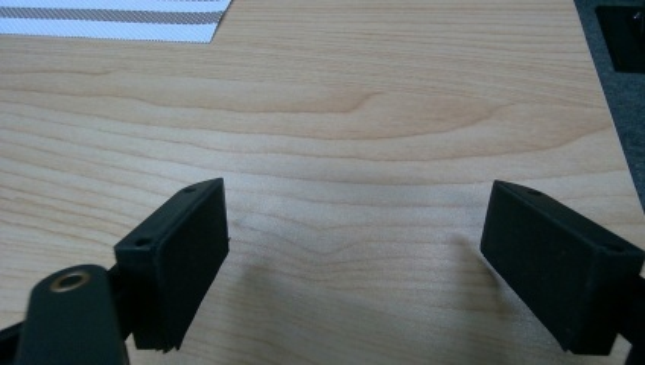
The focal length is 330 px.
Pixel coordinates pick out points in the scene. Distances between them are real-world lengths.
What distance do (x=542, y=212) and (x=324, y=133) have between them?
3.37 inches

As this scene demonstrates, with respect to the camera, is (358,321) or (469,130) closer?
(358,321)

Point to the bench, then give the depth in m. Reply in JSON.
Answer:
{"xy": [343, 114], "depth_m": 0.142}

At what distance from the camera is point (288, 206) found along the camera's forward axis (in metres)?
0.122

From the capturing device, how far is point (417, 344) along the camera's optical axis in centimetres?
9.6

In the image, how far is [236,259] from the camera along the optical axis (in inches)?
4.46

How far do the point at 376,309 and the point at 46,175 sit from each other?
143mm

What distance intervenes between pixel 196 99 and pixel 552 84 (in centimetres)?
15.8

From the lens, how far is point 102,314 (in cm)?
5.1

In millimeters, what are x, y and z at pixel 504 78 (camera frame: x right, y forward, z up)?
(81, 145, 46)

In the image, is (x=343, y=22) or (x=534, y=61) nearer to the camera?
(x=534, y=61)

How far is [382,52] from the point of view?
16.0cm

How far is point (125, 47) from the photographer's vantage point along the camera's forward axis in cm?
17.7

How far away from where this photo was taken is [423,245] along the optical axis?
0.111 metres

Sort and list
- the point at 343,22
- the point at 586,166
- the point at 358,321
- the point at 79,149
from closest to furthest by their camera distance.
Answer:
the point at 358,321
the point at 586,166
the point at 79,149
the point at 343,22

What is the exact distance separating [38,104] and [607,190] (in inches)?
9.68

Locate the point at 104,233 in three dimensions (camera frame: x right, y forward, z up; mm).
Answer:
(-81, 122, -19)

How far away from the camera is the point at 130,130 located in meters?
0.147
